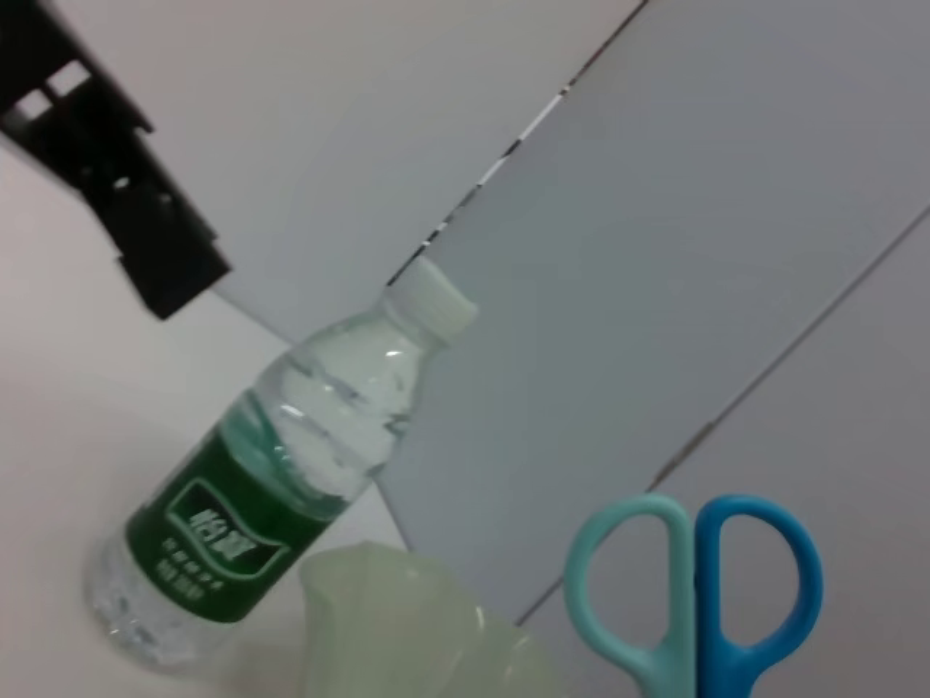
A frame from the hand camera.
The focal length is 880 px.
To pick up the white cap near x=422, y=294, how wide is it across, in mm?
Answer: 19 mm
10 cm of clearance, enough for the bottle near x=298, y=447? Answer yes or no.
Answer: yes
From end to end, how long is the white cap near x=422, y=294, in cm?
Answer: 3.0 cm
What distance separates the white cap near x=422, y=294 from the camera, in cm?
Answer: 31.5 cm
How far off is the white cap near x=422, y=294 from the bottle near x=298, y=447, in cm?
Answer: 6.9 cm
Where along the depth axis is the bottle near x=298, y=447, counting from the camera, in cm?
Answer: 30.8 cm
